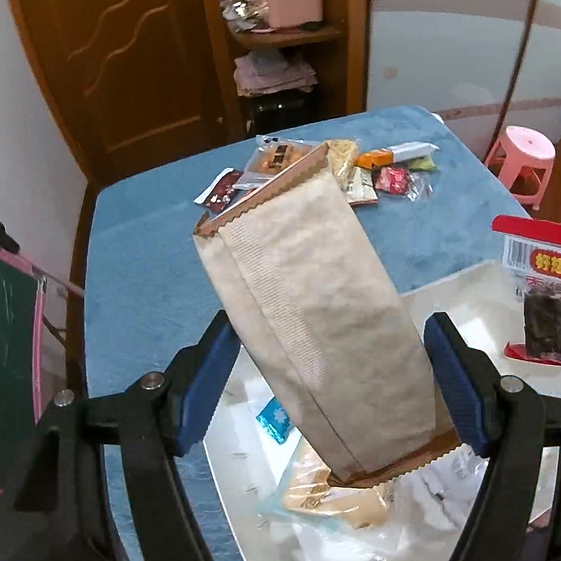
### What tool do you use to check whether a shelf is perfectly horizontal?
A spirit level

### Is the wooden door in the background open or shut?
The wooden door looks shut.

### Set the gripper width for the long tan paper snack packet at x=315, y=315: how wide is it? Reply in plain English.
A gripper closing on the long tan paper snack packet at x=315, y=315 needs an opening of about 52 mm.

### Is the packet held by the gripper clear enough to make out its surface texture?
Yes, it is clear enough to see the fine ridged texture on part of its surface.

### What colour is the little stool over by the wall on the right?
The little stool is pink.

### The long tan paper snack packet at x=315, y=315 and the white tray at x=469, y=293: which is further from the camera? Reply in plain English.
Between the white tray at x=469, y=293 and the long tan paper snack packet at x=315, y=315, the one that lies farther from the camera is the white tray.

